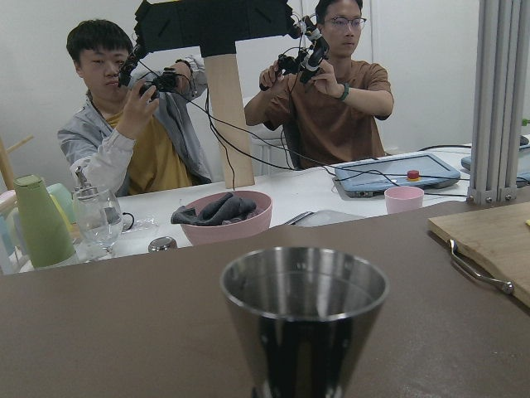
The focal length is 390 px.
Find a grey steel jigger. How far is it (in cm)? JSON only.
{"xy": [311, 348], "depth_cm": 17.7}
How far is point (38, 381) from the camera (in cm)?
37.4
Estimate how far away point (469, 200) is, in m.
0.624
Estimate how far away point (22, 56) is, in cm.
219.1
